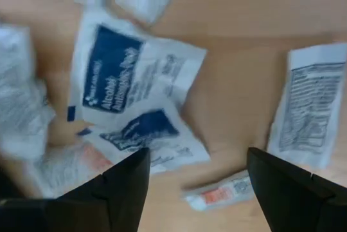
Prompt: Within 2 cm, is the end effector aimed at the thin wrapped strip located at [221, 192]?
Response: No

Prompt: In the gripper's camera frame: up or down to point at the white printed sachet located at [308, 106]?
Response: Up

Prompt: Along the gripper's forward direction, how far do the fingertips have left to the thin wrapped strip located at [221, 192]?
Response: 0.6 cm

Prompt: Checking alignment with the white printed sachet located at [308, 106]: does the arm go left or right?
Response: Right

